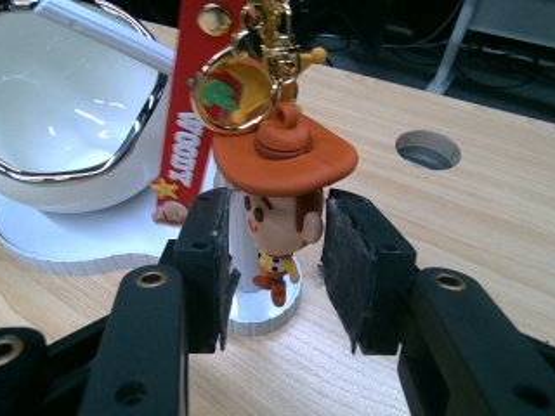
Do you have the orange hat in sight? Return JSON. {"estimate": true}
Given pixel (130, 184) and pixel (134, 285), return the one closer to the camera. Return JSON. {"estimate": "pixel (134, 285)"}
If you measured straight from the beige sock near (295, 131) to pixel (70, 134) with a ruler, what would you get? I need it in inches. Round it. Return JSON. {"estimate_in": null}
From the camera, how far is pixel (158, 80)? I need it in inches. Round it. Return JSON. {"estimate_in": 8}
